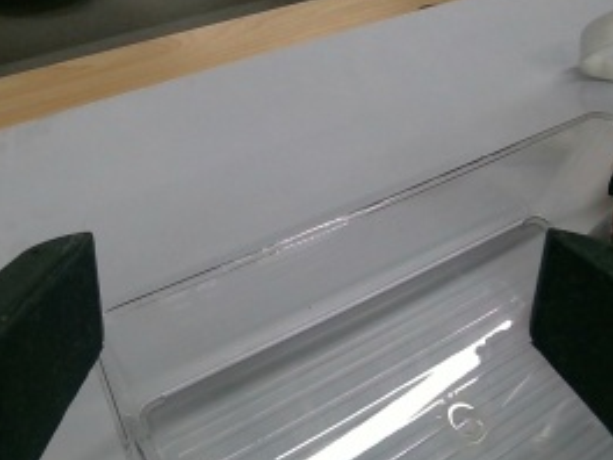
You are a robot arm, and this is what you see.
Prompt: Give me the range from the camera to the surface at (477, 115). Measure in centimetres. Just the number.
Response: 37.5

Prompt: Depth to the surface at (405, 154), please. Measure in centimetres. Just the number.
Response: 34.2

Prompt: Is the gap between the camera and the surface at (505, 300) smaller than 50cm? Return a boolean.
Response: true

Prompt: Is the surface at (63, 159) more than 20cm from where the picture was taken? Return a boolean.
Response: true

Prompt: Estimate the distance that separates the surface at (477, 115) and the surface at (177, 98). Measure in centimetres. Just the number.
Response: 21.8

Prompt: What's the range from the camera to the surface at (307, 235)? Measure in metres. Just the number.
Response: 0.288

